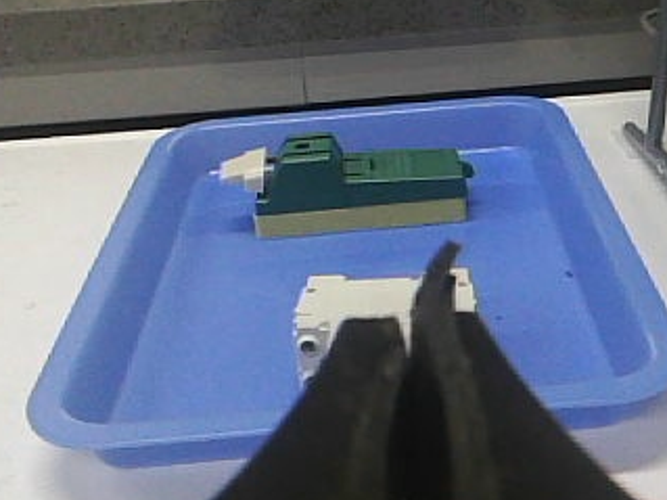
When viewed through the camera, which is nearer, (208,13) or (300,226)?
(300,226)

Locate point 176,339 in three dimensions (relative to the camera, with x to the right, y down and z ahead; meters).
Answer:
(-0.075, 0.042, 0.506)

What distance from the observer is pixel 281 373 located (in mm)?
473

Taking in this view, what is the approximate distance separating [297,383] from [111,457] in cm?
8.4

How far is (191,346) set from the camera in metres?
0.499

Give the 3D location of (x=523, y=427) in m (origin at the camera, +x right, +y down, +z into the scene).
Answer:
(0.017, 0.015, 0.091)

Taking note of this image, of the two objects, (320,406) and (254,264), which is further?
(254,264)

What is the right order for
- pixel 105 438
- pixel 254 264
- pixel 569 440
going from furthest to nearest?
pixel 254 264, pixel 105 438, pixel 569 440

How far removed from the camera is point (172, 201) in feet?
2.034

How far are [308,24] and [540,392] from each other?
16.06 inches

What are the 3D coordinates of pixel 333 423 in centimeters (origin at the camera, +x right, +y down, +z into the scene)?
(0.0, 1.6, 9.5)

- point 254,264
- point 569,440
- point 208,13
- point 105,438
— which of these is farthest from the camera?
point 208,13

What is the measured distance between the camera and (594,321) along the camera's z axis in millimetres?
476

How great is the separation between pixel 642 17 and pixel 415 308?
1.930 ft

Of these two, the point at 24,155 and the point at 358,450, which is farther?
the point at 24,155

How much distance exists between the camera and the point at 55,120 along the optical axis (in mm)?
772

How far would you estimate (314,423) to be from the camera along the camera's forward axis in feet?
0.313

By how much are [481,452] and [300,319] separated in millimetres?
357

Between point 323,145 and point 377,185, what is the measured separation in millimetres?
39

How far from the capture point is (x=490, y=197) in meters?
0.607

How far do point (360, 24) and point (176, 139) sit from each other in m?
0.164

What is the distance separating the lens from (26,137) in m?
0.778

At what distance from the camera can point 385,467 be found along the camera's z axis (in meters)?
0.092
